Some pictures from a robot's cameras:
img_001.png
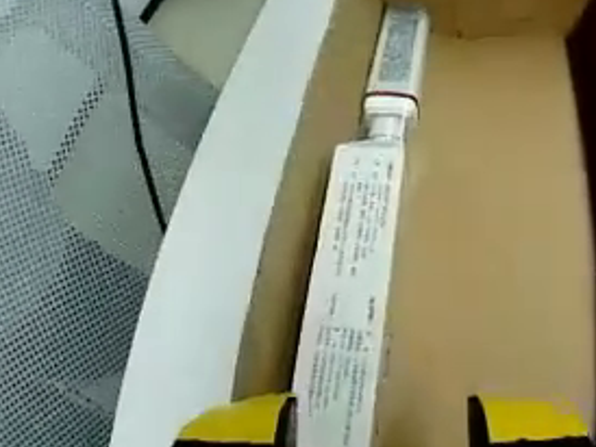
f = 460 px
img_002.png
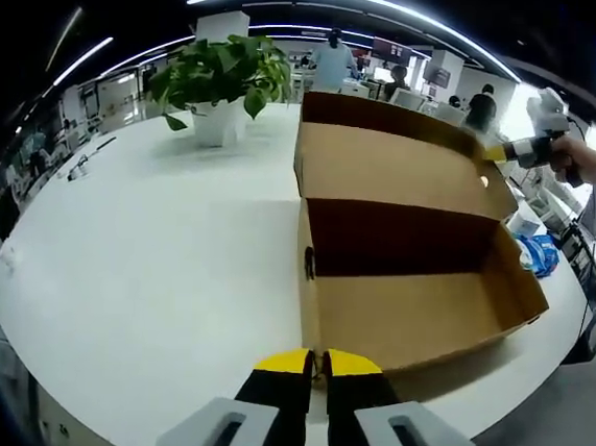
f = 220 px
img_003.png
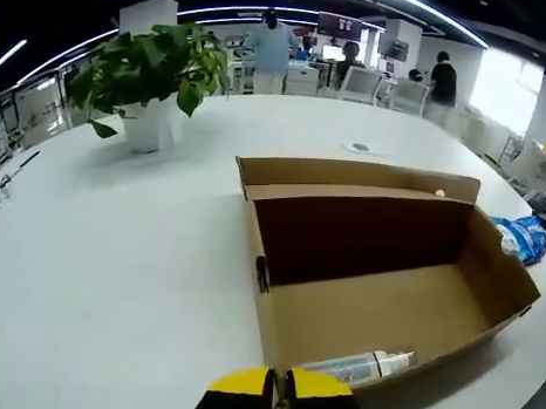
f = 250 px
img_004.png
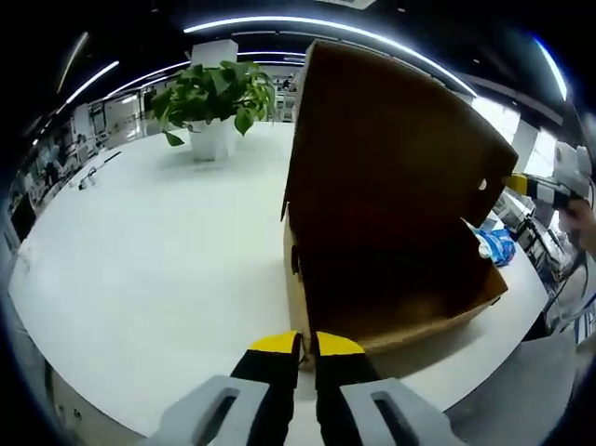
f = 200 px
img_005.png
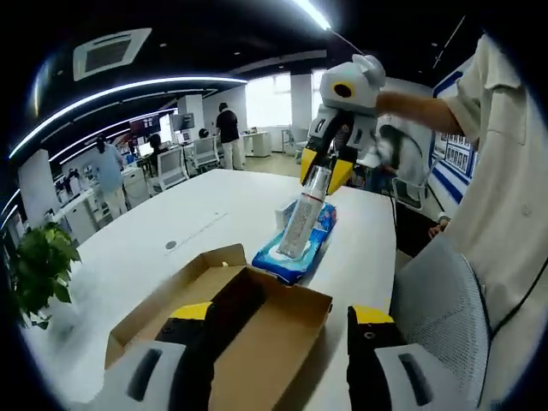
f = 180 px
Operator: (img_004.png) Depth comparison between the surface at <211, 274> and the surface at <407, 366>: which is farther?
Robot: Checking the surface at <211, 274> against the surface at <407, 366>, the farther from the camera turns out to be the surface at <211, 274>.
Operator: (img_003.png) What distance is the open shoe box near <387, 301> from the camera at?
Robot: The photo places the open shoe box near <387, 301> at a depth of 22.9 centimeters.
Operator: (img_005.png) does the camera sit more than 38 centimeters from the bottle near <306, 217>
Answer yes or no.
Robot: no
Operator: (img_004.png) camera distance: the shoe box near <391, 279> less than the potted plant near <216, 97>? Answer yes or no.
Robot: yes
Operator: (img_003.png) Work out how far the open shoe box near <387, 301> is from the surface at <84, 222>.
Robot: The estimated distance from the surface at <84, 222> to the open shoe box near <387, 301> is 44.8 centimeters.
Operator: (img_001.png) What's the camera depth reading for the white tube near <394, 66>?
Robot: The distance from the camera to the white tube near <394, 66> comes out to 23.5 centimeters.
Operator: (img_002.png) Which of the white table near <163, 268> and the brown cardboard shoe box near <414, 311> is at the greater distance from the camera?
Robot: Depth comparison of the white table near <163, 268> and the brown cardboard shoe box near <414, 311>: the farther is the white table.
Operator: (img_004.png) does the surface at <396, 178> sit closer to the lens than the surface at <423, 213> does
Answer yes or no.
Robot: yes
